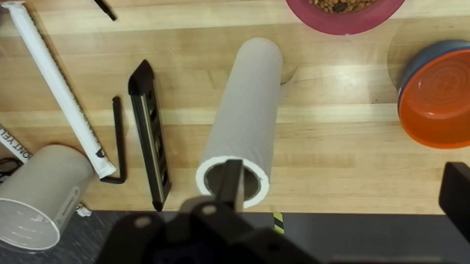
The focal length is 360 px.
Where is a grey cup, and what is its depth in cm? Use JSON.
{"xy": [34, 198], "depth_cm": 44.2}
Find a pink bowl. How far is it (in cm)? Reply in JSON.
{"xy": [341, 23], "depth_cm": 35.5}
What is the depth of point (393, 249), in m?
2.151
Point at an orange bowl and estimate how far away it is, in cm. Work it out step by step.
Position in the image: (459, 100)
Edge pixels: (460, 39), (460, 147)
Apparent size = 147 - 39 = 108 px
Physical size ≈ 11.9 cm
Depth = focal length * physical size / apparent size = 360 * 11.9 / 108 = 39.7 cm
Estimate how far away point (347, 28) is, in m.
0.349
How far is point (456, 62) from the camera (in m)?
0.390
